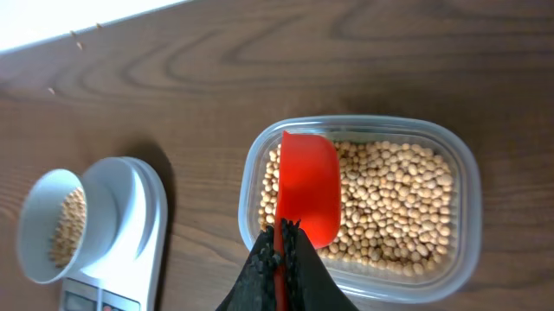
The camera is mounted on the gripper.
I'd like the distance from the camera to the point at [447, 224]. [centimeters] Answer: Roughly 18.3 centimeters from the viewpoint.
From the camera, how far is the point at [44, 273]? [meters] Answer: 0.288 meters.
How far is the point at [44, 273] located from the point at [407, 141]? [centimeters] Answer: About 36.9 centimeters apart.
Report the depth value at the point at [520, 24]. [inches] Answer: Its depth is about 9.3 inches.
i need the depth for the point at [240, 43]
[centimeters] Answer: Roughly 35.4 centimeters from the viewpoint.
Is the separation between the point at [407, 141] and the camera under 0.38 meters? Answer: yep
